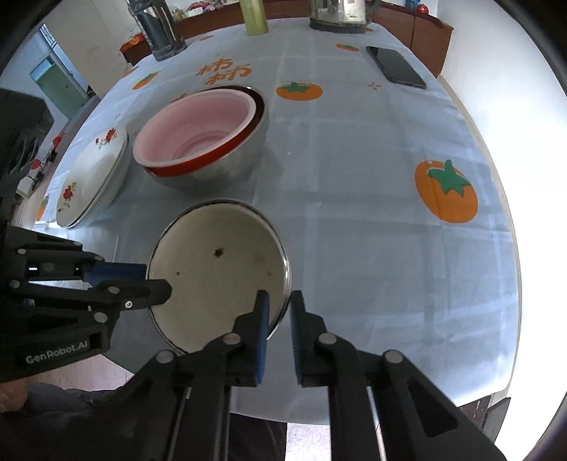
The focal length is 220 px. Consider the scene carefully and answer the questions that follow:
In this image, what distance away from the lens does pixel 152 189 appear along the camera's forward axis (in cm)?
22.6

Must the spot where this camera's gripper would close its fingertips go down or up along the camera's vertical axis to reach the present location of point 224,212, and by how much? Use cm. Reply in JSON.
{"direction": "up", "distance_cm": 5.8}

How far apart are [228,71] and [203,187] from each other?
11.85 inches

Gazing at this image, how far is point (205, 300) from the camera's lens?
16.0cm

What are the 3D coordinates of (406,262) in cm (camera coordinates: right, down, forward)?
(10.9, 1.7, 15.9)

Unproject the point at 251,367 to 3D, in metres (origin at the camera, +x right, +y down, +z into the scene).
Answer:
(-0.009, 0.045, 0.069)

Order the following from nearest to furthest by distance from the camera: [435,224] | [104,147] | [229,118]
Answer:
[435,224] → [229,118] → [104,147]

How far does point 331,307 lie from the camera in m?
0.157

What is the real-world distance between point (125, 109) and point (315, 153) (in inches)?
18.60

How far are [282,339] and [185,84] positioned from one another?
451 millimetres

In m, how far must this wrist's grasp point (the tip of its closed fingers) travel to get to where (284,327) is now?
0.040

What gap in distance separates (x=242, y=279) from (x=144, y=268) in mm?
78

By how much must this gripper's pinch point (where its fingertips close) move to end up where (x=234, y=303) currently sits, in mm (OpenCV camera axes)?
(-35, 11, 34)

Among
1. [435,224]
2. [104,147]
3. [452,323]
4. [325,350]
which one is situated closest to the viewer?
[325,350]

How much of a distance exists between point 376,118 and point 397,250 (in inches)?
6.59

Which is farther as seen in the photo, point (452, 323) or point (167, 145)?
point (167, 145)

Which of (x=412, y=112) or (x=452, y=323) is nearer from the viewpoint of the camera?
(x=452, y=323)

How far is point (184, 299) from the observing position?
0.498 feet

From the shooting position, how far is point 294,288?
0.167 m

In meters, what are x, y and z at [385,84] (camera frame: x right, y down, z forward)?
(0.167, -0.245, 0.238)

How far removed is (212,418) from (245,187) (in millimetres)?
189

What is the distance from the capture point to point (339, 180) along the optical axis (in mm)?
191

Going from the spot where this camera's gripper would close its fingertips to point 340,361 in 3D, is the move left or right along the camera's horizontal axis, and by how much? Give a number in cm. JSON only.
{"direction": "right", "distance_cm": 2.1}

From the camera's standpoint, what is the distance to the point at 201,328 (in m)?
0.143

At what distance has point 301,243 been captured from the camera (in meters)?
0.177

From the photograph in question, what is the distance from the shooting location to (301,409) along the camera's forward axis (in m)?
0.133
